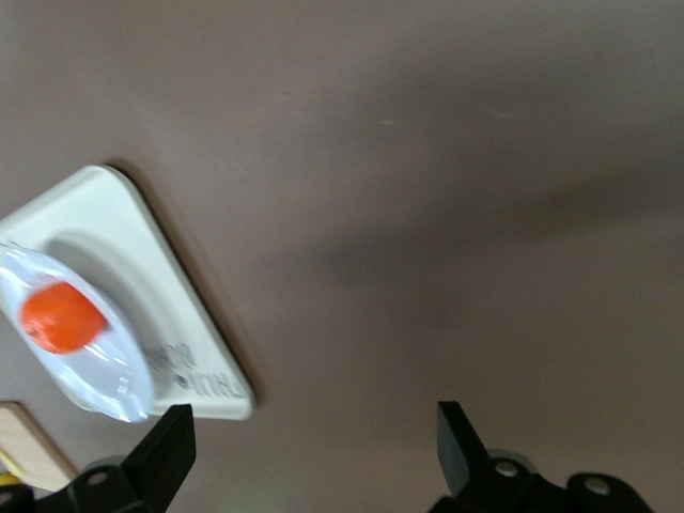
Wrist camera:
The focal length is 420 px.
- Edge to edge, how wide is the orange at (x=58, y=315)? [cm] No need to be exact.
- Somewhere near 7 cm.
